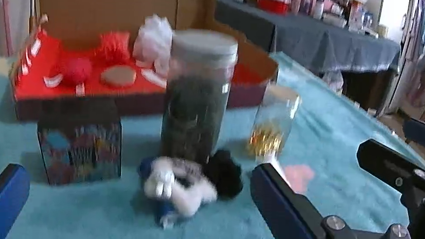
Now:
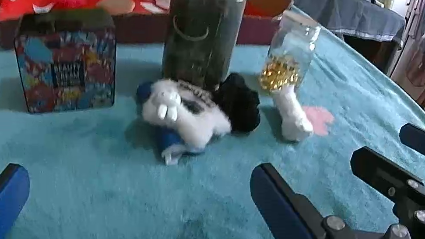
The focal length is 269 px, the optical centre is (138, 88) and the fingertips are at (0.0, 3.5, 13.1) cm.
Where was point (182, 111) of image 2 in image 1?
[175, 188]
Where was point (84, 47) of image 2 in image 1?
[95, 137]
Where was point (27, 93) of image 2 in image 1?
[48, 169]
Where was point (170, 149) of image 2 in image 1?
[166, 216]
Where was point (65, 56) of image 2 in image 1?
[80, 144]
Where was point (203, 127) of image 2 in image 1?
[193, 199]
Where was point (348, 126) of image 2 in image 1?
[327, 179]
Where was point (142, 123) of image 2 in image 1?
[144, 196]
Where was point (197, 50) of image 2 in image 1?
[188, 133]
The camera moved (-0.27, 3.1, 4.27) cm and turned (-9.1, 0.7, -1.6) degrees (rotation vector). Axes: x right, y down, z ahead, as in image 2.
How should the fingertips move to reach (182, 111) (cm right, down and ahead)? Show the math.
Match in image 1: (175, 188)
Lens distortion: too large to triangulate
Depth ≈ 16.5 cm
Right of the camera = (x − centre x) × depth ÷ focal length = (182 − 138) × 16.5 ÷ 269 = 2.7 cm
Down from the camera = (y − centre y) × depth ÷ focal length = (111 − 88) × 16.5 ÷ 269 = 1.4 cm
Offset = (right, down, depth) − fingertips = (2.7, 1.4, 16.5) − (0.0, 3.5, 13.1) = (2.7, -2.1, 3.4) cm
Between the fingers? no
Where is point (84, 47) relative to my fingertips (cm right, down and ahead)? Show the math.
Match in image 1: (95, 137)
Lens distortion: small
Without the rotation = (95, 137) rotated by (9.1, -0.7, 1.6) degrees = (92, 93)
Shift in y = 93 − 47 = 46 px
Pixels from centre = 93 − 88 = 5 px
Depth = (focal length × move down − pixels from centre × move ahead) ÷ shift = (269 × 3.1 − 5 × 4.27) ÷ 46 = (833.9 − 21.35) ÷ 46 = 812.55 ÷ 46 = 17.7 cm
Right of the camera ≈ -3.7 cm
Down from the camera ≈ -2.8 cm
Offset = (right, down, depth) − fingertips = (-3.7, -2.8, 17.7) − (0.0, 3.5, 13.1) = (-3.7, -6.3, 4.6) cm
Between the fingers? no
